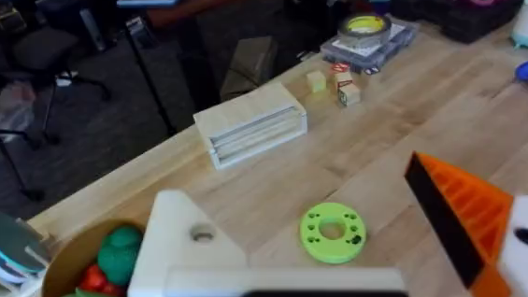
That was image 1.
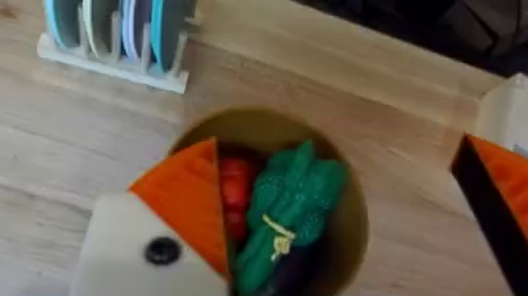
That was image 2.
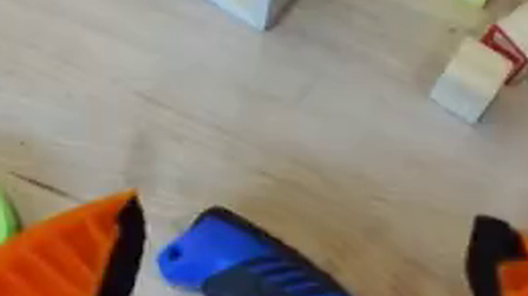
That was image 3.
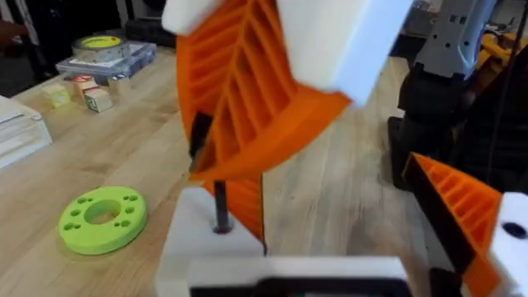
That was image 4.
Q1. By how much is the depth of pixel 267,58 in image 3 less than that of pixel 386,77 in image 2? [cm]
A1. 8.4

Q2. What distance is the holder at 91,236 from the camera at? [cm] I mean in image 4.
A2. 31.4

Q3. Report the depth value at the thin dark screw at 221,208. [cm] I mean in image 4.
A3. 10.8

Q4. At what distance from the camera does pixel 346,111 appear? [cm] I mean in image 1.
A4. 66.7

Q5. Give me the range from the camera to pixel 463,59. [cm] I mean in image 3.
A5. 39.7

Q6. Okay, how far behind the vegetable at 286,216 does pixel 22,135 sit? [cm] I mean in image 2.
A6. 5.9

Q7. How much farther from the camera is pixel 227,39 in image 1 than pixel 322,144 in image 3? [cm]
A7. 235.8

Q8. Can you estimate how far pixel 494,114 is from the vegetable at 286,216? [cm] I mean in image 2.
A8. 28.9

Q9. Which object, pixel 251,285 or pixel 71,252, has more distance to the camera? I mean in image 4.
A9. pixel 71,252

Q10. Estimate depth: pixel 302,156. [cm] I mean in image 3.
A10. 39.5

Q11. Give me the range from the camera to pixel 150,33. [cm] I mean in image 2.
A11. 35.4

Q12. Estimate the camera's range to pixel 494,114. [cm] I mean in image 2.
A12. 48.7

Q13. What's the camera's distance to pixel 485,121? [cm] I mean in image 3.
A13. 41.8

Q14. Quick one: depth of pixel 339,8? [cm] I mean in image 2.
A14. 169.6

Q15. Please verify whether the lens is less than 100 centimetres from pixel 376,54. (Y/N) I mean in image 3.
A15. Y

